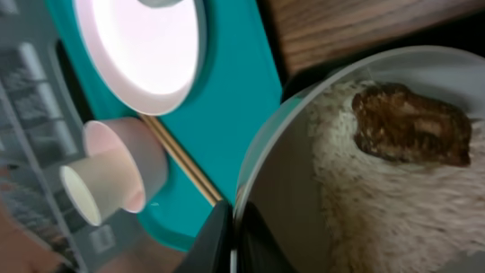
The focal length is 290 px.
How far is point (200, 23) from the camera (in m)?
0.23
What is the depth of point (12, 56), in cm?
34.6
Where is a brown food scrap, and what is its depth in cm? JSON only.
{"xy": [413, 129], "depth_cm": 10.7}
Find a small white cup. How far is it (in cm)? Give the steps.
Pixel: (112, 181)
Edges: (63, 183), (163, 150)
Size in the image = √((163 − 63)² + (183 − 150)²) = 105 px
Actual size ≈ 12.5 cm
Distance from the camera = focal length × actual size / size in the image = 290 × 12.5 / 105 = 34.5 cm
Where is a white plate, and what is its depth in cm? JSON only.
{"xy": [144, 40], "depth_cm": 28.9}
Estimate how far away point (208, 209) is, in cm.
33.0
